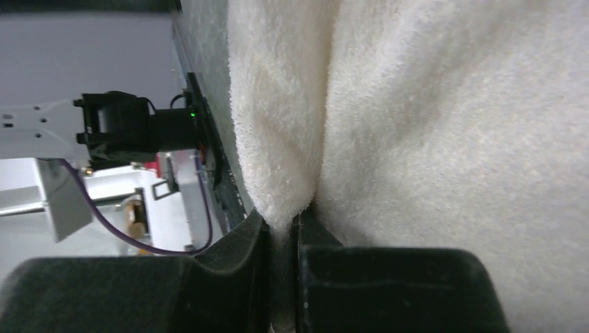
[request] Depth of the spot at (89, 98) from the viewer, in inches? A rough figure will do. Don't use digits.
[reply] Fourteen inches.
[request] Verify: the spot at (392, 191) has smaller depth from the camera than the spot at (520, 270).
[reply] No.
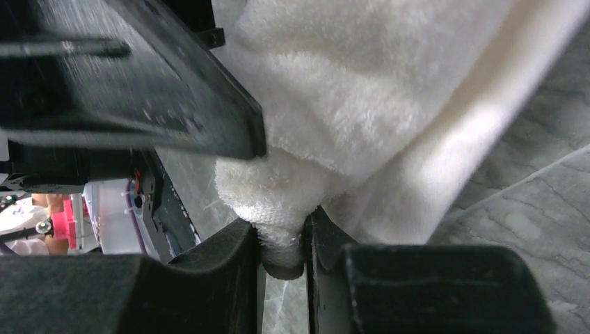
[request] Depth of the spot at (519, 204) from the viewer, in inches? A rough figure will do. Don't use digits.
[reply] Four inches.
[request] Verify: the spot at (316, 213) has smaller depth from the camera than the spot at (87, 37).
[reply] No.
